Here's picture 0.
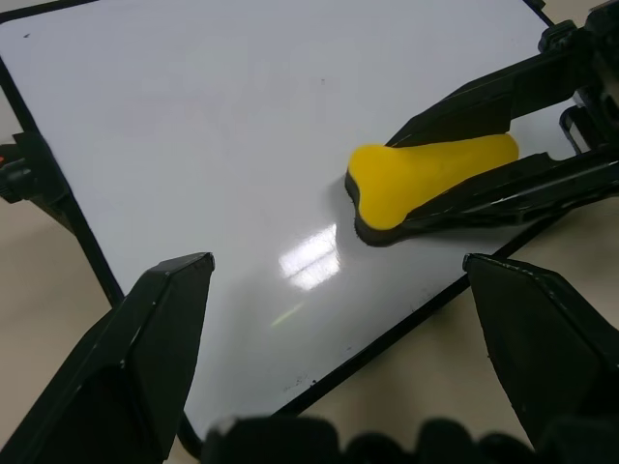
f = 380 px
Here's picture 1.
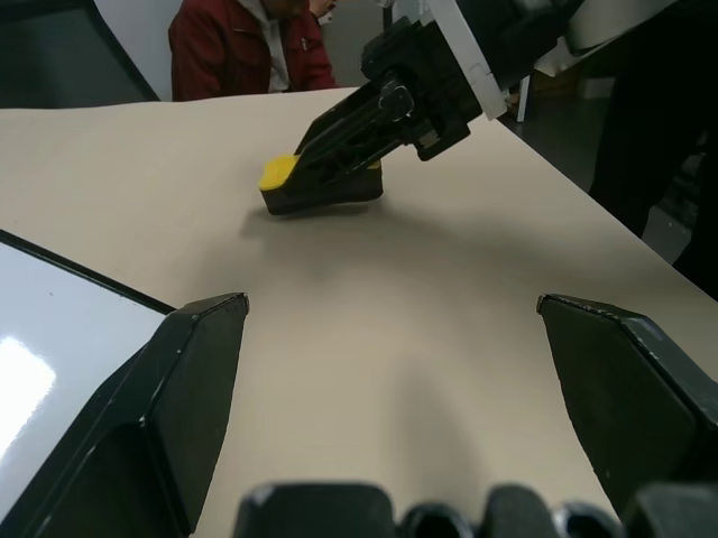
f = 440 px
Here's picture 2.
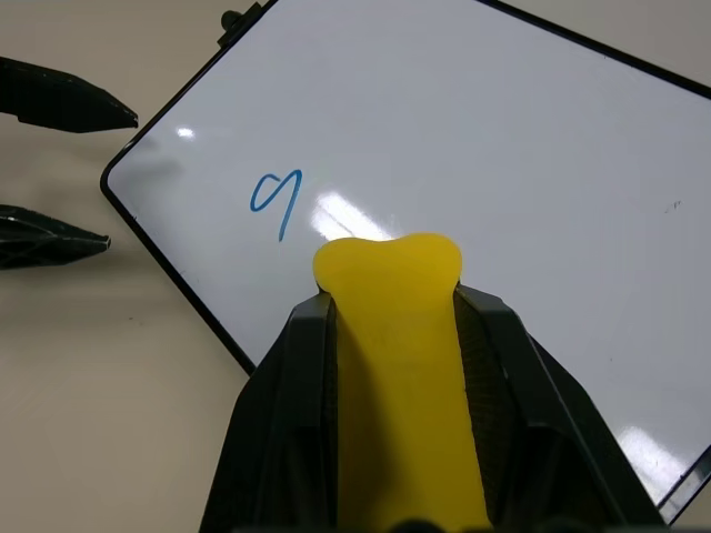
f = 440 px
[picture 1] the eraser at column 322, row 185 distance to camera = 23 cm
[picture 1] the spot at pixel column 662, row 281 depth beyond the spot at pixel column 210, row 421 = 13 cm
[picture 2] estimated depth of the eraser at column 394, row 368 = 9 cm
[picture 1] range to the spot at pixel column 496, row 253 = 23 cm
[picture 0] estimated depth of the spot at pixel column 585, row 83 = 14 cm
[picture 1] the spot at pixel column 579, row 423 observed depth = 8 cm
